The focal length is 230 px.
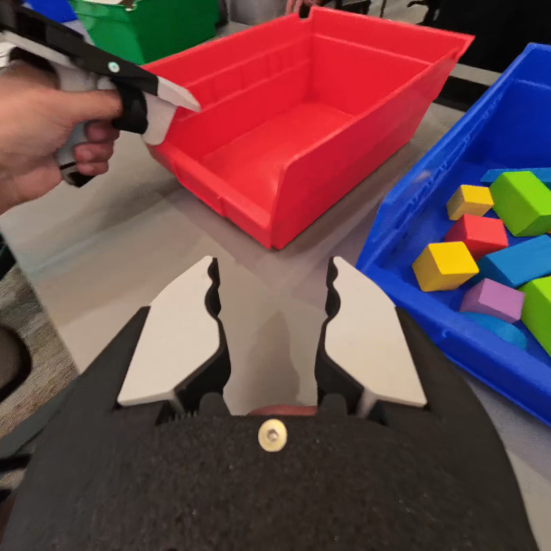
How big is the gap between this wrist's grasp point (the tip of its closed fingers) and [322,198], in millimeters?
108

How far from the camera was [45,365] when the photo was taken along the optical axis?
85.3 centimetres

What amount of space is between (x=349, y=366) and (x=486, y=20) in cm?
88.4

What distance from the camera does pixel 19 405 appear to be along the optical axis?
2.598 feet

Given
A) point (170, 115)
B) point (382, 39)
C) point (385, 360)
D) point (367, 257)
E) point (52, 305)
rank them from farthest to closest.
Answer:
point (382, 39), point (170, 115), point (52, 305), point (367, 257), point (385, 360)

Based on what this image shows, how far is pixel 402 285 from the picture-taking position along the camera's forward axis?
0.152 metres

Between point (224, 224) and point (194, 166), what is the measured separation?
0.062m

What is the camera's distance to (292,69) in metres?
0.336

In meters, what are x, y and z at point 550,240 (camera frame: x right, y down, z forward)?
(0.224, -0.029, 0.189)

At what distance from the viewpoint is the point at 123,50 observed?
56.3cm

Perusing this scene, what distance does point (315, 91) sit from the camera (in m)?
0.373

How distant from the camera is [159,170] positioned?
0.307 m

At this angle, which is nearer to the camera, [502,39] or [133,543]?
[133,543]

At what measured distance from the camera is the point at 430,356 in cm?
7.1

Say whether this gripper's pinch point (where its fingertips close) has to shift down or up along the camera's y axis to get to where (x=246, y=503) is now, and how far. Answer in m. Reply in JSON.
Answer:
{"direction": "down", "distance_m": 0.050}

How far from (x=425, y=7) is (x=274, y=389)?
14.018 feet

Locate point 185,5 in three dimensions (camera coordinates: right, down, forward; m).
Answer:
(-0.221, -0.662, 0.566)

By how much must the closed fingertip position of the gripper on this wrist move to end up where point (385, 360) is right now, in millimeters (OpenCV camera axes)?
(34, 35, -74)

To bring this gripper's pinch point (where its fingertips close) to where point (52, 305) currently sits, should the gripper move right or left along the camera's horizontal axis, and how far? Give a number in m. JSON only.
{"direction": "left", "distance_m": 0.201}

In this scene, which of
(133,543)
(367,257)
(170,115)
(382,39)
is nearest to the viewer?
(133,543)

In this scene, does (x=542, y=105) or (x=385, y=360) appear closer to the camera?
(x=385, y=360)

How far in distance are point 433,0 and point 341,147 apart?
3037 millimetres

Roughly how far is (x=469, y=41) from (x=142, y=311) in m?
0.380

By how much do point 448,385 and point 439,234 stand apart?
22.3 centimetres

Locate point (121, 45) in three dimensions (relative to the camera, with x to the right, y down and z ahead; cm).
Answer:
(-36.9, -55.1, 55.4)

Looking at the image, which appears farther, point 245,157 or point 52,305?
point 245,157

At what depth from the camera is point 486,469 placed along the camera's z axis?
48mm
